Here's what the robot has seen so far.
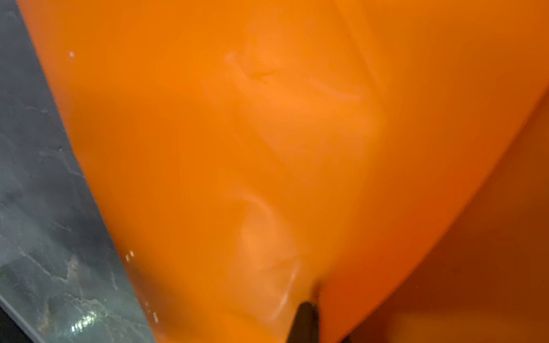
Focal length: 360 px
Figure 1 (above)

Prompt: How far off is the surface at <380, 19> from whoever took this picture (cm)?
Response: 5.5 centimeters

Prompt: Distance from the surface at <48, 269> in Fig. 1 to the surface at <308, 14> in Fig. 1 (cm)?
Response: 23.4 centimeters

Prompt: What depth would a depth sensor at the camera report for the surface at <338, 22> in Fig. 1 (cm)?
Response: 5.9 centimeters

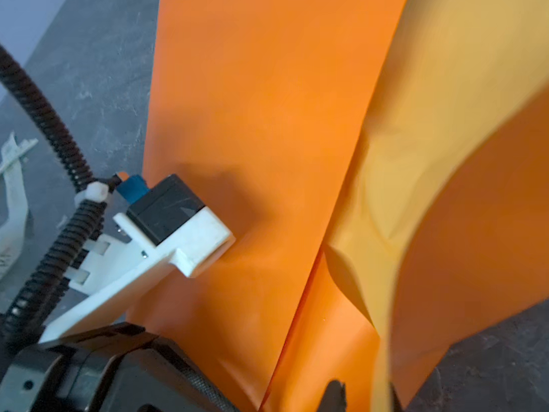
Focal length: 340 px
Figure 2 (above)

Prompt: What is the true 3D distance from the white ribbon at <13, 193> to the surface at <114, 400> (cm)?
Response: 40.0 centimeters

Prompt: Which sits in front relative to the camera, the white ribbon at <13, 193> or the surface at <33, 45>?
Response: The white ribbon at <13, 193>

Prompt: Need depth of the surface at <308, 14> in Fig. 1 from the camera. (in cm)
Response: 6.1 centimeters

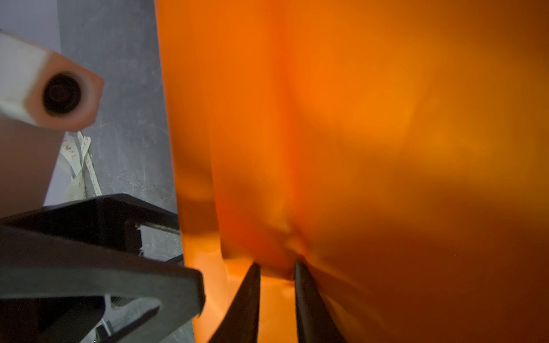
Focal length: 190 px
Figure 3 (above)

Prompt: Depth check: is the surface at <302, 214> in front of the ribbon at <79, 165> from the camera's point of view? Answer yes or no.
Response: Yes

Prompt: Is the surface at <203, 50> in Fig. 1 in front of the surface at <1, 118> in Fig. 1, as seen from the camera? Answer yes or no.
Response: Yes

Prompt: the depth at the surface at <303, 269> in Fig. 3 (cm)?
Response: 8.7 centimeters

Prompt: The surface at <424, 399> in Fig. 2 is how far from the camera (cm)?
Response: 15.7 centimeters

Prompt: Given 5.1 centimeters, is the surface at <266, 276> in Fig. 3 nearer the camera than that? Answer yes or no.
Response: No

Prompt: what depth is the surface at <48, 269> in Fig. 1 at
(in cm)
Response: 23.5 centimeters

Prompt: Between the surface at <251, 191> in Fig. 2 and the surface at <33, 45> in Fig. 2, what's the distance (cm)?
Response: 59.8 centimeters

